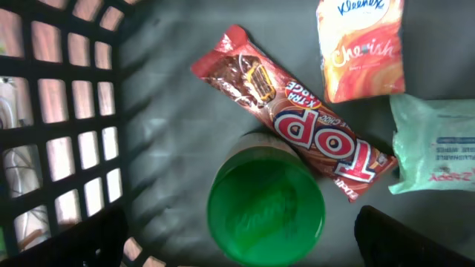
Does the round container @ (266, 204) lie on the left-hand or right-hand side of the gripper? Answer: Right!
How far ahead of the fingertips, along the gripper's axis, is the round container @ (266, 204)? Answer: About 2.7 centimetres along the axis.
